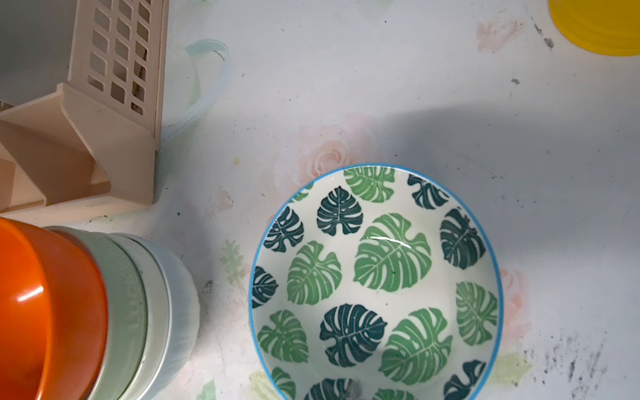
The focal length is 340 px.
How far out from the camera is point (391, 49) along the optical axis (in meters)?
0.291

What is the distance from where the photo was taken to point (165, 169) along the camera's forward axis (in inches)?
13.46

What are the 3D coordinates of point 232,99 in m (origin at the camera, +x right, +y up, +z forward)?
(-0.084, 0.088, 0.334)

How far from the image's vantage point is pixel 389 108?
279 millimetres

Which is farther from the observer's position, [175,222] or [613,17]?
[175,222]

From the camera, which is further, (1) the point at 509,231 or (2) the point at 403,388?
(1) the point at 509,231

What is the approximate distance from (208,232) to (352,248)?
15.0cm

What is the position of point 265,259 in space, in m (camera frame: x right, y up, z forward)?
(-0.030, -0.031, 0.189)

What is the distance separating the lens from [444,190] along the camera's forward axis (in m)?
0.169

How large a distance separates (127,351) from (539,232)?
0.865 feet

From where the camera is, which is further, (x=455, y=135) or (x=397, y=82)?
(x=397, y=82)

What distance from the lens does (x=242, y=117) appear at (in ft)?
1.066

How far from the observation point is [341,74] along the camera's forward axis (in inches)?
11.86

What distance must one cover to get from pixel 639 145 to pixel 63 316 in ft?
1.101

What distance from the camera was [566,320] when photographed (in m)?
0.206

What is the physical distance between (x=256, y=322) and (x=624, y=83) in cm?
27.1

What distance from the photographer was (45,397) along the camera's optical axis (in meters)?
0.148
